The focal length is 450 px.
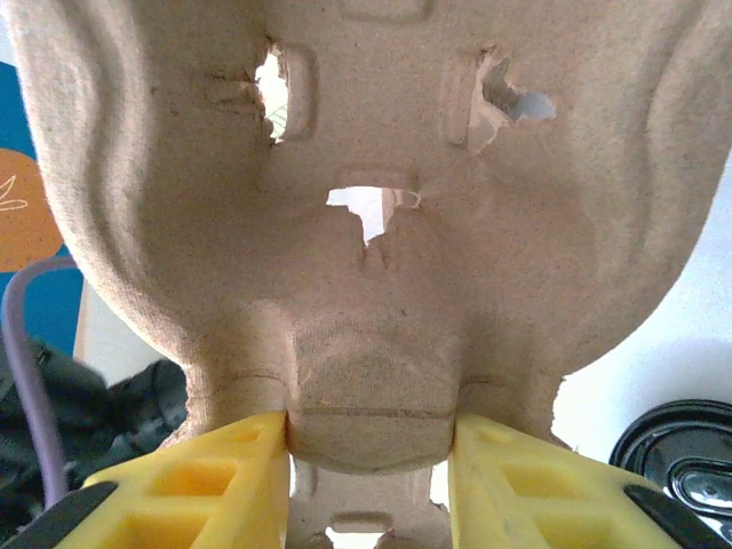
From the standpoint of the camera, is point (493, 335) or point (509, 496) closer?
point (509, 496)

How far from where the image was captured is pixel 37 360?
0.218 metres

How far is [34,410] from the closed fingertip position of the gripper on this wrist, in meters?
0.200

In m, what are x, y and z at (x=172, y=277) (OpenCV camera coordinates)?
(-0.033, 0.000, 0.078)

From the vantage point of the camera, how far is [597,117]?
6.9cm

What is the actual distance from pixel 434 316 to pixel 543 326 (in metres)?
0.021

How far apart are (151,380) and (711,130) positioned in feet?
0.941

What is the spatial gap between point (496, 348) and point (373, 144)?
0.147ft

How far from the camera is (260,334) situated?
8.5 centimetres

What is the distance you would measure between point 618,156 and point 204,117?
0.217 ft

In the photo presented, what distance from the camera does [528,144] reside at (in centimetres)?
7.8

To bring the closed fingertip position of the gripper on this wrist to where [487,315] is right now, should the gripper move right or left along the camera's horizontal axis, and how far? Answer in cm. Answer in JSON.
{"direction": "right", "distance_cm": 2.1}

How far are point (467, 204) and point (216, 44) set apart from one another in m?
0.052

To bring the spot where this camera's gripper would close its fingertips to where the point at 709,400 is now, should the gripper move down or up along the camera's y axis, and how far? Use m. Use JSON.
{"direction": "down", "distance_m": 0.035}

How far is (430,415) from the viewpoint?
81 millimetres

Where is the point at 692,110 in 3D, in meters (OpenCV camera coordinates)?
(0.047, -0.024, 0.064)

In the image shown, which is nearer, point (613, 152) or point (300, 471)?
point (613, 152)

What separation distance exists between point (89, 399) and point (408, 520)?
8.38 inches

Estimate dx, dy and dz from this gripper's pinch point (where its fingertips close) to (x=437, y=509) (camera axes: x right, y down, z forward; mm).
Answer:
(15, 18, 5)

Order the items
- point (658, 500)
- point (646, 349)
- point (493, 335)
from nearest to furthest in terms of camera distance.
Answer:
point (658, 500), point (493, 335), point (646, 349)

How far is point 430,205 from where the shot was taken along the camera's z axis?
0.088m

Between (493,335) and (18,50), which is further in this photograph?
(493,335)

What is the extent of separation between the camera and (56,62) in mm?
61

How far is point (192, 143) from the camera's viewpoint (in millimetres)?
74

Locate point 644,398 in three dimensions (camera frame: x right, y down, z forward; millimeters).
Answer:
(177, 78, 280)

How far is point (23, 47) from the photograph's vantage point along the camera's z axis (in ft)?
0.198

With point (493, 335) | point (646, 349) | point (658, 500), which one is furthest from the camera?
point (646, 349)
